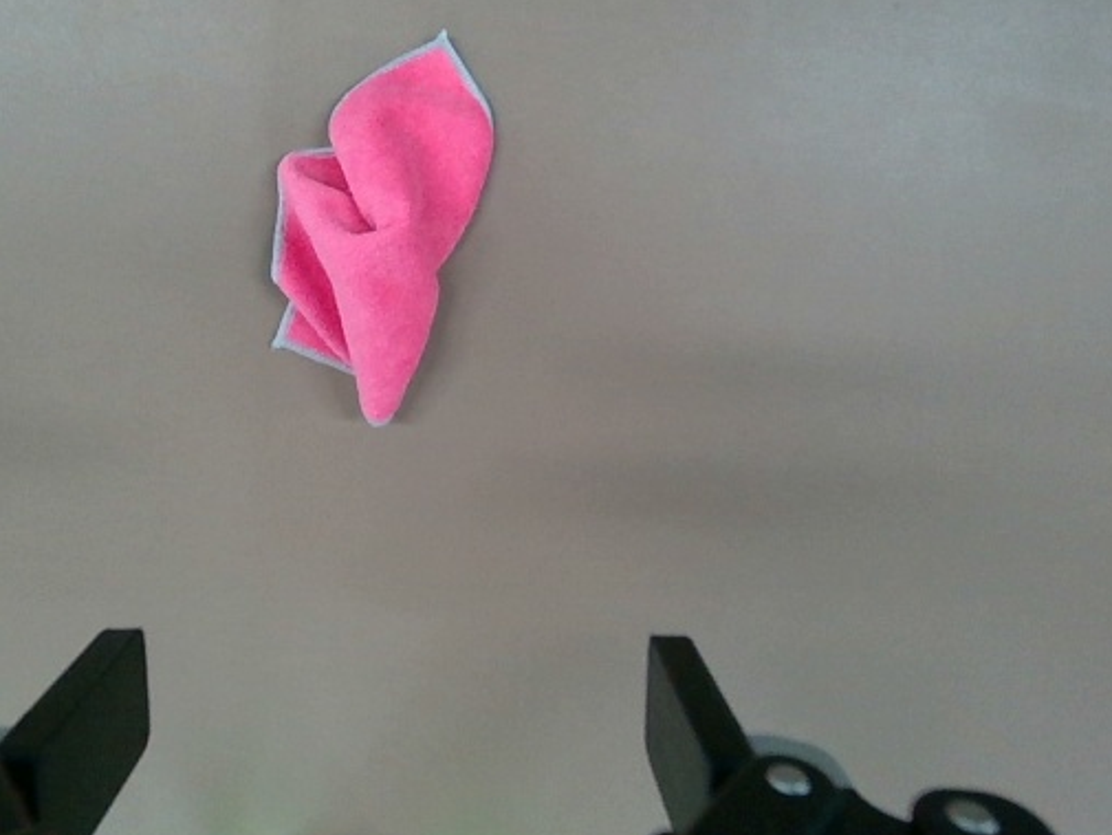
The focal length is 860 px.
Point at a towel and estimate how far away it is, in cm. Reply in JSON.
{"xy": [379, 232], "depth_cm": 48.5}
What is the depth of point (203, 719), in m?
0.630
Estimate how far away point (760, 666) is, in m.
0.635
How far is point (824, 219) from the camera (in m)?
0.558
